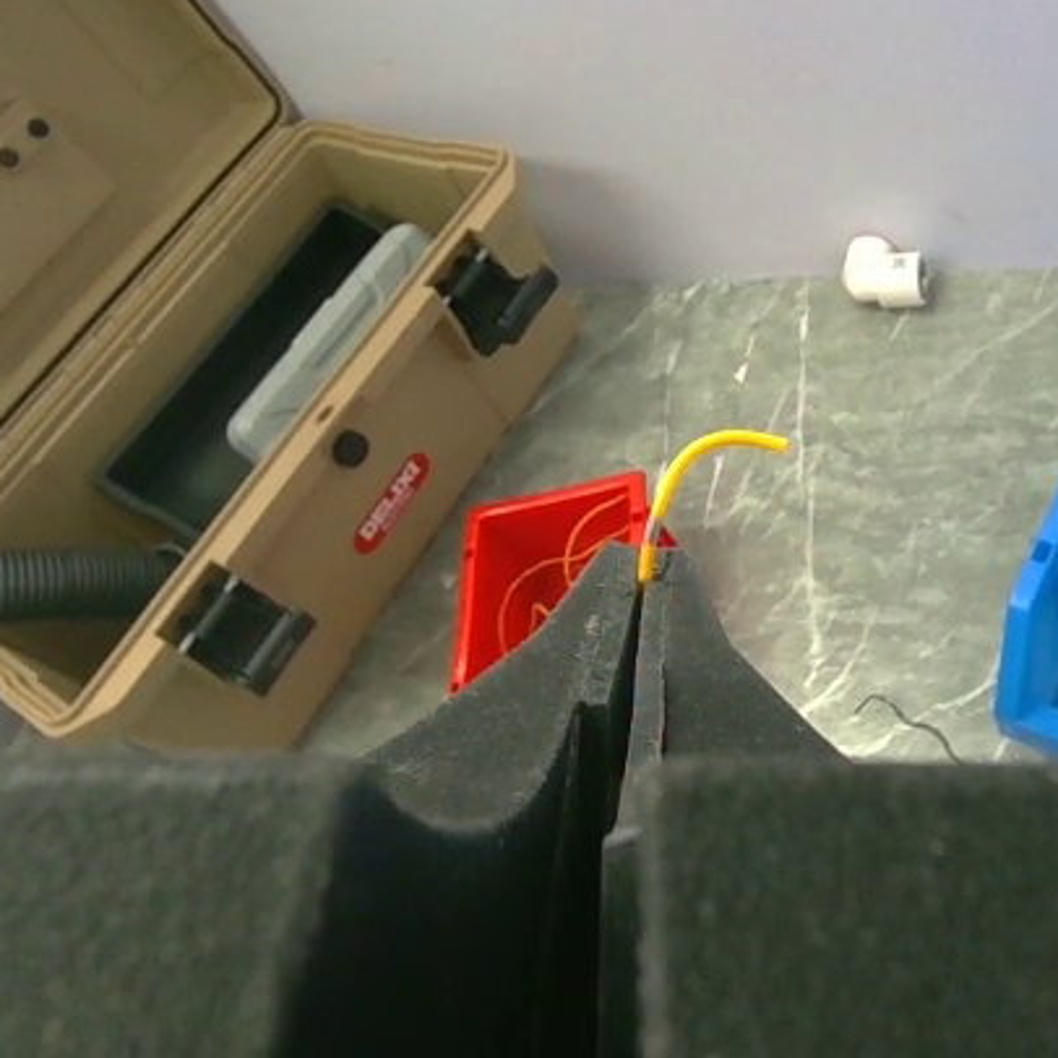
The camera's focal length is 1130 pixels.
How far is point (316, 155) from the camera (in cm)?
86.5
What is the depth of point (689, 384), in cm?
82.3
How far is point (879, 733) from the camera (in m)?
0.630
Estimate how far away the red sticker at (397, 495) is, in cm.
74.7
